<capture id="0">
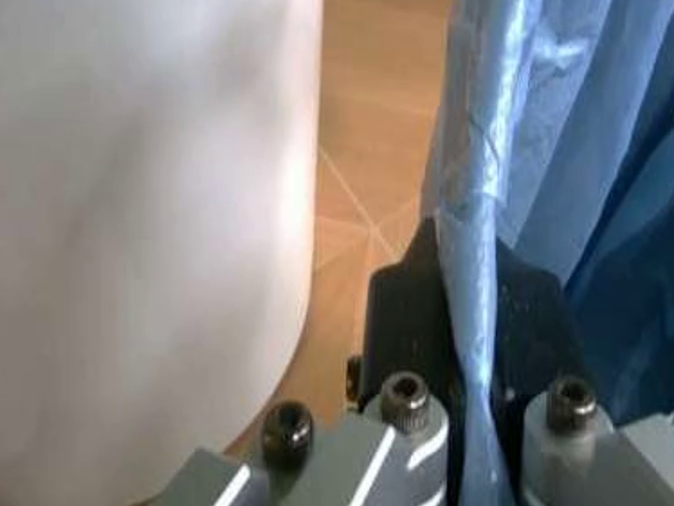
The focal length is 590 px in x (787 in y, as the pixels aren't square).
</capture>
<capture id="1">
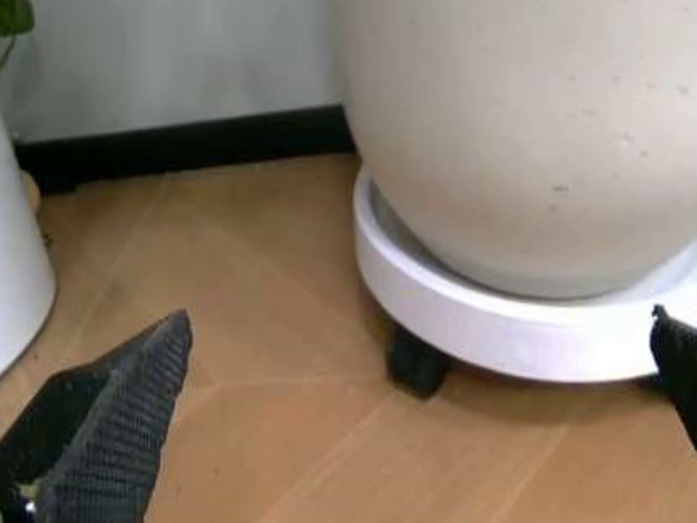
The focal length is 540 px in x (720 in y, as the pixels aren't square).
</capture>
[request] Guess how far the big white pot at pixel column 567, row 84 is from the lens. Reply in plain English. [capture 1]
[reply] It's 0.331 metres away.
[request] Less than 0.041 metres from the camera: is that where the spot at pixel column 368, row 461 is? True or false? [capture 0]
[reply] False.
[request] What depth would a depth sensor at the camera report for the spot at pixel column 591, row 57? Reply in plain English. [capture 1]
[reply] It's about 0.322 metres away.
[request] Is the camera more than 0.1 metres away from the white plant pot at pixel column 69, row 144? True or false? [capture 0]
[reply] True.
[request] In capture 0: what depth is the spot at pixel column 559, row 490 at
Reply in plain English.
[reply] The depth is 0.084 metres.
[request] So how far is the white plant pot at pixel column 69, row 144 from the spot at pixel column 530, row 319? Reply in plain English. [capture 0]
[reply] roughly 0.199 metres
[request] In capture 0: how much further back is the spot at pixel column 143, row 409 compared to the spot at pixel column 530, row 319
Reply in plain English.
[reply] By about 0.261 metres.
